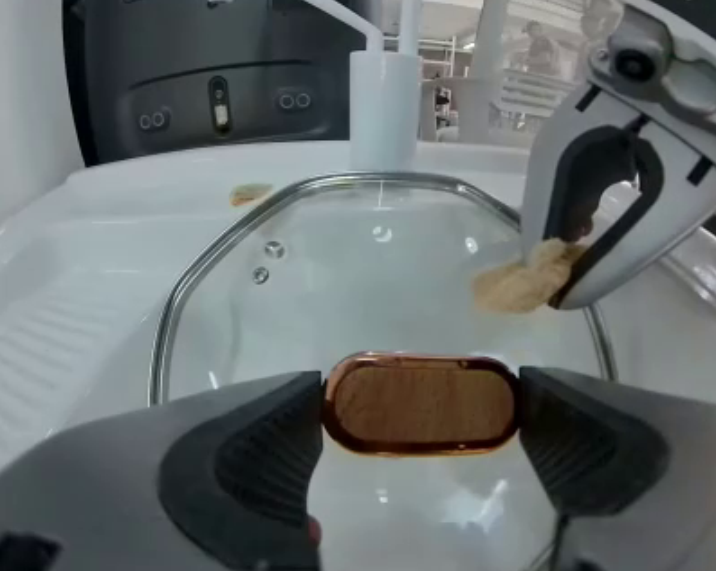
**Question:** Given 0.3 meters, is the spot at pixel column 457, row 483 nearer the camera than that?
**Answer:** Yes.

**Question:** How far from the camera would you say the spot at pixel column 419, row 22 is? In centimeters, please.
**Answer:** Around 14 centimeters.

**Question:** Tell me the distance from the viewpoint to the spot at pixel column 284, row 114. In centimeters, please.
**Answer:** Around 39 centimeters.

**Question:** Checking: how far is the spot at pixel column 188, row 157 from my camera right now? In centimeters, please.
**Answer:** Around 28 centimeters.

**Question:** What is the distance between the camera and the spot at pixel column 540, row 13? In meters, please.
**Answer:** Around 0.26 meters.

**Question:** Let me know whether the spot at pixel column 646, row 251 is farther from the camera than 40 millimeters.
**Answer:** Yes.

